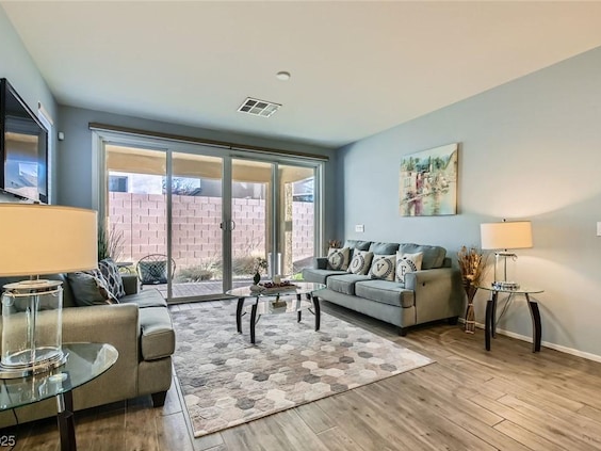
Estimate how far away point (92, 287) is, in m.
2.021
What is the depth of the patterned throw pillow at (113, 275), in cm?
290.4
